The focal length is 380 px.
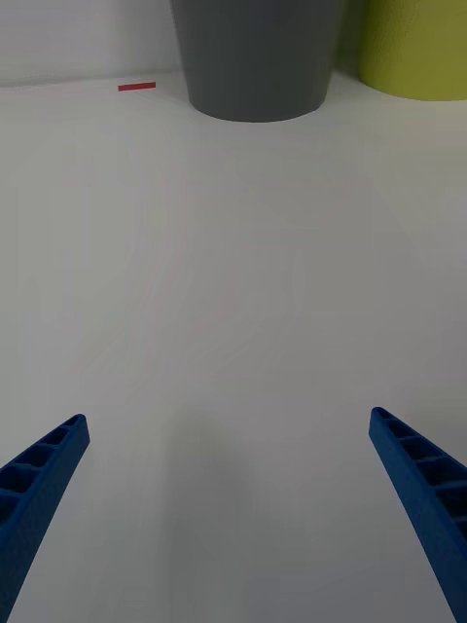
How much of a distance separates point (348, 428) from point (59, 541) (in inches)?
5.21

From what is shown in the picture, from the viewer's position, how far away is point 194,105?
43.8 centimetres

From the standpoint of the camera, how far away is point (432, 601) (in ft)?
0.449

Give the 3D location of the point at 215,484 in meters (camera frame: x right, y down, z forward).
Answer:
(-0.007, 0.074, 0.165)

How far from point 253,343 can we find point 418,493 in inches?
4.97

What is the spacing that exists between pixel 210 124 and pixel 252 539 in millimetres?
394

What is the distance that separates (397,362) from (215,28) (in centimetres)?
33.4

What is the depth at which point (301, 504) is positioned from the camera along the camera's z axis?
15.8 cm

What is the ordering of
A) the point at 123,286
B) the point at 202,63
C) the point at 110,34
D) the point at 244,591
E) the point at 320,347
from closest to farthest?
the point at 244,591 < the point at 320,347 < the point at 123,286 < the point at 202,63 < the point at 110,34

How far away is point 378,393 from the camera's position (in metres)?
0.191

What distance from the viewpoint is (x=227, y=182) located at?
0.328 meters

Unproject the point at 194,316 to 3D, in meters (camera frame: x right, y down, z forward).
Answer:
(-0.023, 0.002, 0.227)

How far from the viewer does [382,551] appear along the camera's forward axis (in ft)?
0.482

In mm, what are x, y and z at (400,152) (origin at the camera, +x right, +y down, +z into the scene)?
(157, -150, 354)

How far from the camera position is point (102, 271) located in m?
0.256

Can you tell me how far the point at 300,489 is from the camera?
0.530ft

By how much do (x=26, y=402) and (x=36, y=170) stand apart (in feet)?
0.810

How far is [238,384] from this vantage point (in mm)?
197

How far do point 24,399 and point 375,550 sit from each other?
0.175m

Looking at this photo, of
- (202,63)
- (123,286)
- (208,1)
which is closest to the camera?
(123,286)

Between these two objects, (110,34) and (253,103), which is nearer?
(253,103)

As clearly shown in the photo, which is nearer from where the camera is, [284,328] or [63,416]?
[63,416]
